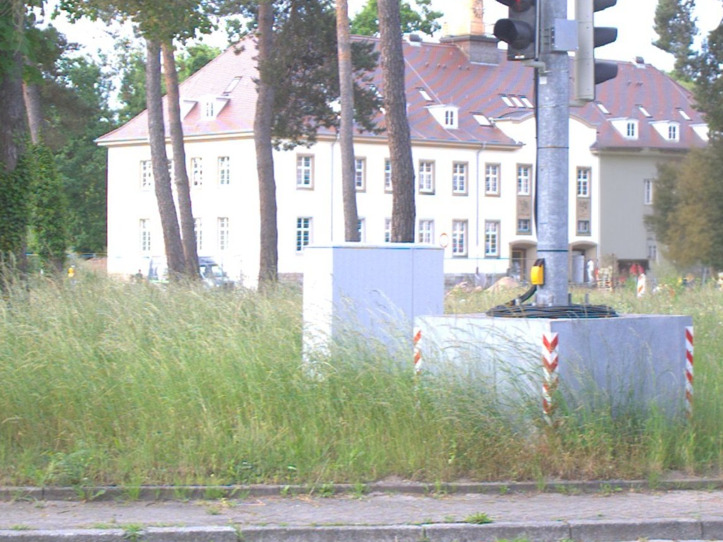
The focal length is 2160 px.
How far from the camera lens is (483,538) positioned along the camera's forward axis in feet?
41.1

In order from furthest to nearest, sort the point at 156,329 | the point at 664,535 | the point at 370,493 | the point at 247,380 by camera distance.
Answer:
the point at 156,329
the point at 247,380
the point at 370,493
the point at 664,535

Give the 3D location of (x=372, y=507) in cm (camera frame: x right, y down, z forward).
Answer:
(7, 148, 1365)

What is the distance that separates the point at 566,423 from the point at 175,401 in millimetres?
2618

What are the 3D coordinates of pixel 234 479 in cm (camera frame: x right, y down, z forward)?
(-81, 133, 1386)

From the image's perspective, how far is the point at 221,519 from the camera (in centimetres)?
1313

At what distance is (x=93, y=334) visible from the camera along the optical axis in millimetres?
15490

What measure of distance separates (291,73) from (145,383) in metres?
48.8

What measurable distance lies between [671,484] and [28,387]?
4283 millimetres

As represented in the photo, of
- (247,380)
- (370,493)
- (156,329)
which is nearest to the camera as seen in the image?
(370,493)

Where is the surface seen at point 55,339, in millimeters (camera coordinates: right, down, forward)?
(-2055, 457, 14481)

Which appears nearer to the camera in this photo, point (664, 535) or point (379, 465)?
point (664, 535)

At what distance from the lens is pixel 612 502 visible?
14.0 m

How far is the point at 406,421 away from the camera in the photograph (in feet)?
47.9

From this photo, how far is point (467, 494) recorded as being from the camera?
45.8 feet

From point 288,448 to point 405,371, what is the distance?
3.68ft

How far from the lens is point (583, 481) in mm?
14176

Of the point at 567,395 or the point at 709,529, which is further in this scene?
the point at 567,395

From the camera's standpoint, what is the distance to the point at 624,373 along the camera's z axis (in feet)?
48.4

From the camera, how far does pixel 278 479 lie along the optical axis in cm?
1391

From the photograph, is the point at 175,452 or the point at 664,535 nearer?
the point at 664,535

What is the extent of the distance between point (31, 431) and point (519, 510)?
3216 millimetres

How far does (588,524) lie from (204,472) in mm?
2558
